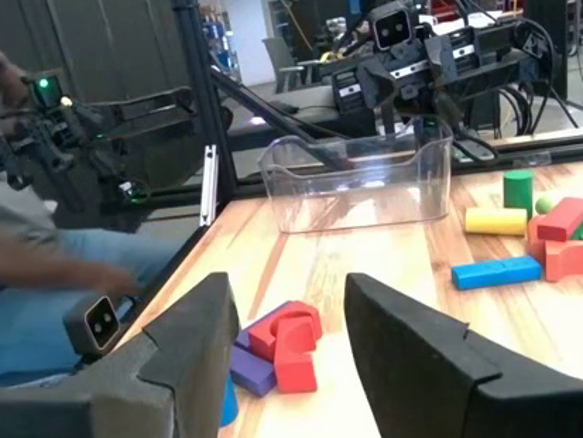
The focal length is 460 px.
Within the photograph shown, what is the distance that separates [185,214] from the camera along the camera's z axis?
852 millimetres

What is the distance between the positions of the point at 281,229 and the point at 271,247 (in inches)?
1.91

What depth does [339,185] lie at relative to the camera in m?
0.608

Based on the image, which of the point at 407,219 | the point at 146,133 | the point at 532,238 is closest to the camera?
the point at 532,238

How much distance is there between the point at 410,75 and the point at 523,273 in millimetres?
283

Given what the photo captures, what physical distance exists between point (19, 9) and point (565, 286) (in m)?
2.007

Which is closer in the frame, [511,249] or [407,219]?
[511,249]

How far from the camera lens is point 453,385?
65mm

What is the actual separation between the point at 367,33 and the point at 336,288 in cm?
35.3

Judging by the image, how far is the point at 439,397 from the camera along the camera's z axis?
0.226ft

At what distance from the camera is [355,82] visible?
1.999 ft

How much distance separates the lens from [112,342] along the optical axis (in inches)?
17.94

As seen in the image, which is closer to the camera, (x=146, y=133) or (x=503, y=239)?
(x=503, y=239)

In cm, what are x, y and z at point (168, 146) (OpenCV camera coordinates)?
(-24.6, -14.5, 90.4)

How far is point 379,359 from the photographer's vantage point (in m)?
0.089

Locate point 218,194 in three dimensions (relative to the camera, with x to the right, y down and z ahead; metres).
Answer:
(-0.133, -0.044, 0.821)

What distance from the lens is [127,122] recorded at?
0.831m

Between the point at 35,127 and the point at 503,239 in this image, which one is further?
the point at 35,127

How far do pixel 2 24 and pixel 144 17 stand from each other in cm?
144.6

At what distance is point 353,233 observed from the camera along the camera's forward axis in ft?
2.034

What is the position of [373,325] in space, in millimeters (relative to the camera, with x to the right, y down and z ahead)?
(16, 21, 91)

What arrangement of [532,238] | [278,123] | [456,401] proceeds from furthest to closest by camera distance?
[278,123], [532,238], [456,401]
